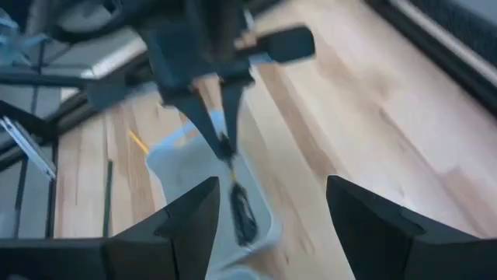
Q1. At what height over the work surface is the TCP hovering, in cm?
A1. 25.2 cm

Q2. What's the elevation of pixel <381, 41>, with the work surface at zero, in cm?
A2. 0.0 cm

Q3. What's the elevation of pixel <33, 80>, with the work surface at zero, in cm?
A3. 12.6 cm

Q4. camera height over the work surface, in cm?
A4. 35.6 cm

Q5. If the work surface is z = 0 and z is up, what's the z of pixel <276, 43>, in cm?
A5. 21.2 cm

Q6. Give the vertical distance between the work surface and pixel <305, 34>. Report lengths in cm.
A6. 20.7 cm

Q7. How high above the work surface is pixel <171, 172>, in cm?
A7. 3.1 cm

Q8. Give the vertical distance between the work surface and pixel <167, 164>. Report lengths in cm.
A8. 4.6 cm

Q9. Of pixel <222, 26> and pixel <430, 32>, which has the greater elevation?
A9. pixel <222, 26>

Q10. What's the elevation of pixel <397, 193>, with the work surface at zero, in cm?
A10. 0.0 cm

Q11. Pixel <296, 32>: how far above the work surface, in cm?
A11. 21.0 cm

